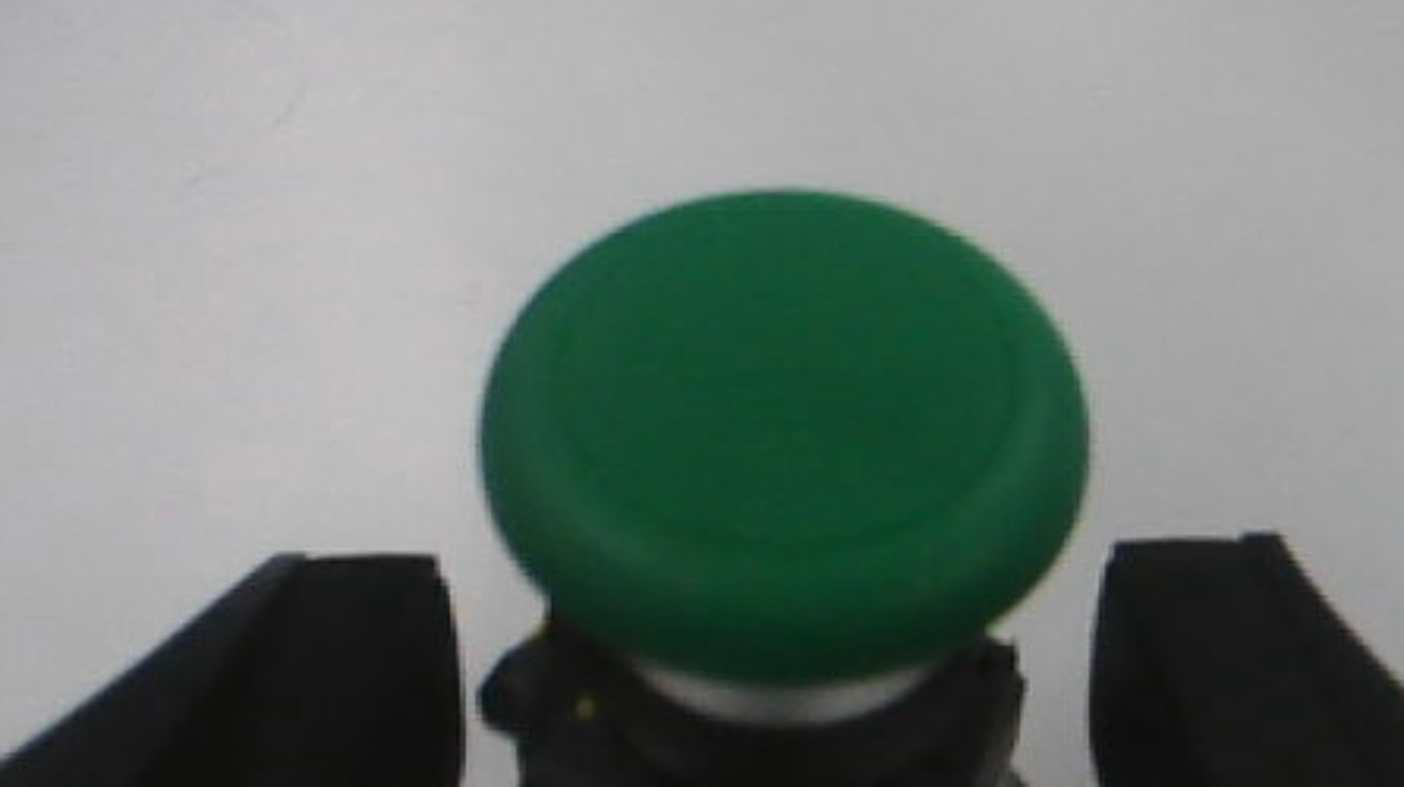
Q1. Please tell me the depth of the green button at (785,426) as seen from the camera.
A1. Around 9.2cm

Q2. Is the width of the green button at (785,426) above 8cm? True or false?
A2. False

